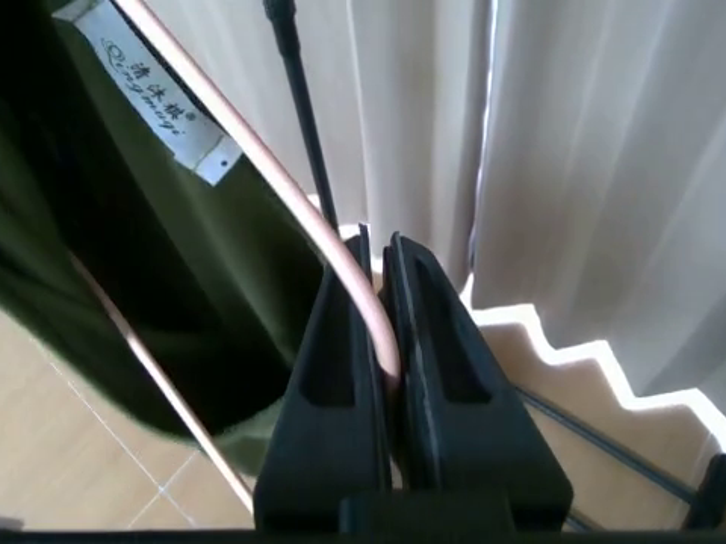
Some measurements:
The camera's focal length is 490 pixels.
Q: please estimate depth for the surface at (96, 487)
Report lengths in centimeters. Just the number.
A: 102.3
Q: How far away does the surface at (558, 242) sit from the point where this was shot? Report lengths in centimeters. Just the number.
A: 87.3
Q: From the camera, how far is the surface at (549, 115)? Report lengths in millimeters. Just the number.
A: 674
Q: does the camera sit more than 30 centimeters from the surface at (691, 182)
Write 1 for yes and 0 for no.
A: 1
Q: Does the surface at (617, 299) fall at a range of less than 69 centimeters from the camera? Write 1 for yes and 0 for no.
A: 0
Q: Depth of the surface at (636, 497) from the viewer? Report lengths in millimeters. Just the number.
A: 889
